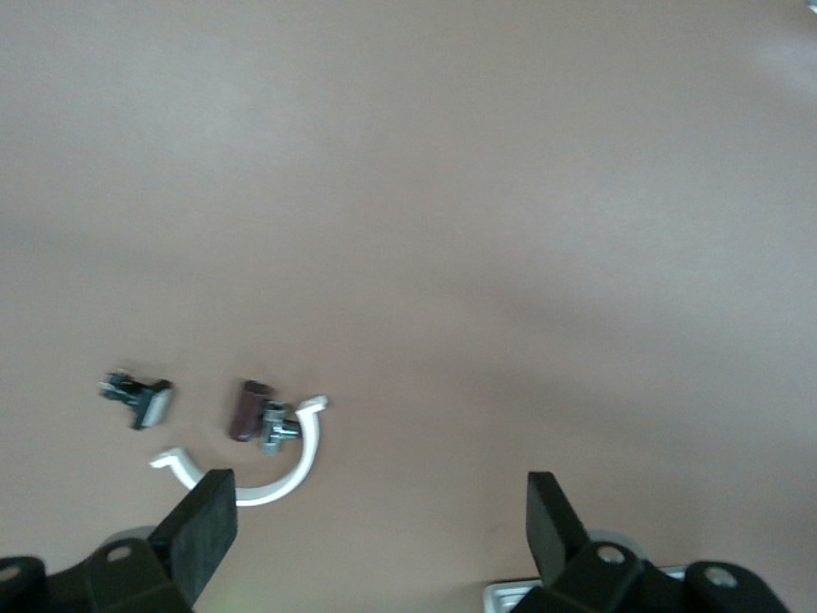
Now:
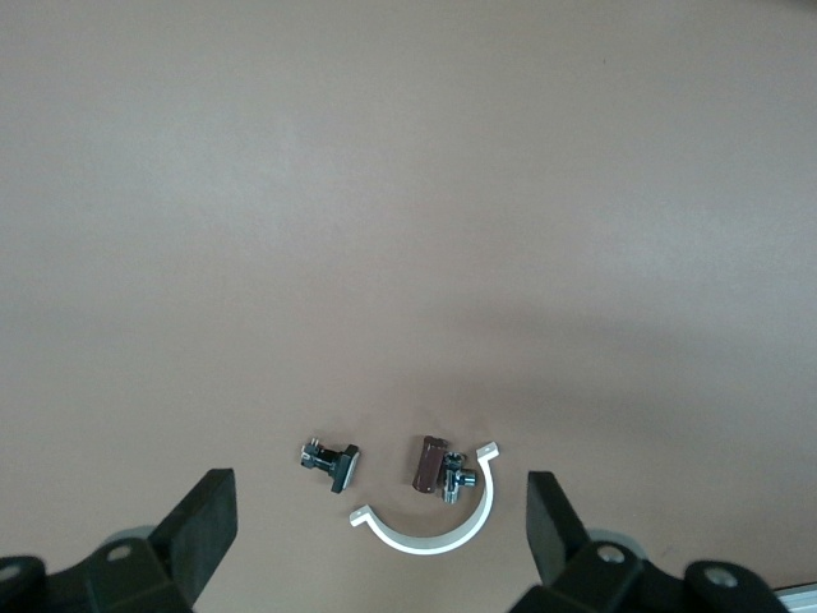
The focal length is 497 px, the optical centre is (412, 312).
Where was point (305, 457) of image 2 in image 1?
[106, 388]
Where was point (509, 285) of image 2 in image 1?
[357, 225]
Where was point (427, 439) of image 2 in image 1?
[247, 384]
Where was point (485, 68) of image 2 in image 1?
out of view
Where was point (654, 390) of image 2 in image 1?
[503, 362]
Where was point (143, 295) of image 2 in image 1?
out of view
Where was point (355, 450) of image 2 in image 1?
[167, 385]
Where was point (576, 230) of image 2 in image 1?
[438, 174]
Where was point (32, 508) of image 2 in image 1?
out of view
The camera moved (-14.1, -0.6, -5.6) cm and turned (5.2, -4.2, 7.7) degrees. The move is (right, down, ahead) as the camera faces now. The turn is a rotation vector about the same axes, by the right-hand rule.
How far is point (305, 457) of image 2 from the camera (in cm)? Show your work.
In image 1: (106, 388)
Lens distortion: small
Without the rotation = (106, 388) rotated by (-5.2, 4.2, -7.7) degrees = (164, 468)
Disparity in x = 164 - 305 = -141 px
Pixels from centre = 164 - 412 = -248 px
Depth = (focal length · move right - pixels from centre · move ahead) / disparity = (497 · (-14.1) - (-248) · (-5.6)) / (-141) = (-7007.7 - 1388.8) / (-141) = -8396.5 / (-141) = 59.5 cm
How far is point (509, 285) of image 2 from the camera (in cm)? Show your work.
In image 1: (357, 225)
Lens distortion: small
Without the rotation = (357, 225) rotated by (-5.2, 4.2, -7.7) degrees = (386, 277)
Disparity in x = 386 - 509 = -123 px
Pixels from centre = 386 - 412 = -26 px
Depth = (focal length · move right - pixels from centre · move ahead) / disparity = (497 · (-14.1) - (-26) · (-5.6)) / (-123) = (-7007.7 - 145.6) / (-123) = -7153.3 / (-123) = 58.2 cm
